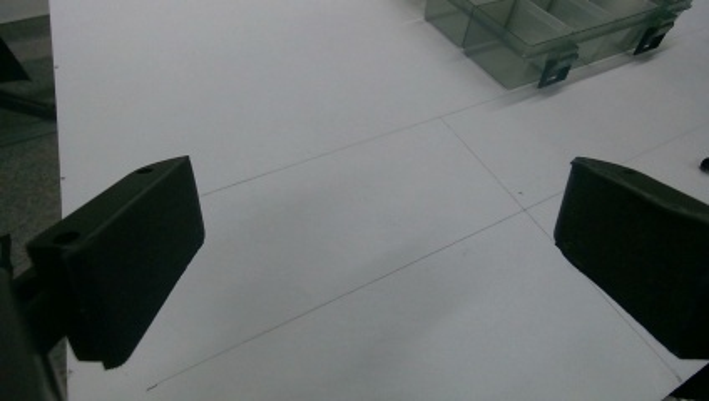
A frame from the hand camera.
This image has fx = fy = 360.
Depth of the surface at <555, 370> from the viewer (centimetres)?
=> 16.8
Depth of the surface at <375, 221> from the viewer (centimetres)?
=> 21.2
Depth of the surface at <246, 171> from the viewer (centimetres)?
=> 22.8
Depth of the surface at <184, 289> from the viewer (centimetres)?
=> 18.2
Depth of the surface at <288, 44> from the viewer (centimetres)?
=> 31.3
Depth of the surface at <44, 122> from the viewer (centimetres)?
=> 100.9
